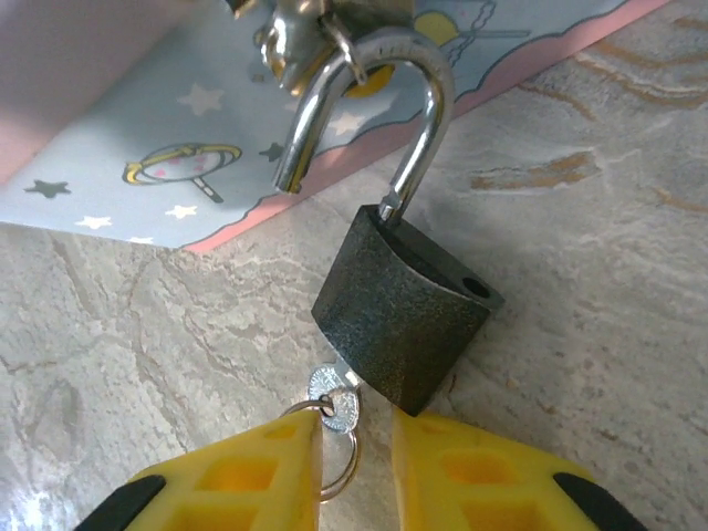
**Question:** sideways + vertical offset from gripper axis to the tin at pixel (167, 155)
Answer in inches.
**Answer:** Left 1.4 in; up 2.2 in

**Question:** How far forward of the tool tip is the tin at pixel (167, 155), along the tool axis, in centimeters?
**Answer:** ~1.3 cm

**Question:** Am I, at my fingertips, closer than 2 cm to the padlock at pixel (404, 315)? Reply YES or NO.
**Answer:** NO

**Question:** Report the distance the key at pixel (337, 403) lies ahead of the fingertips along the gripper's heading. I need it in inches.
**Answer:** ~0.3 in

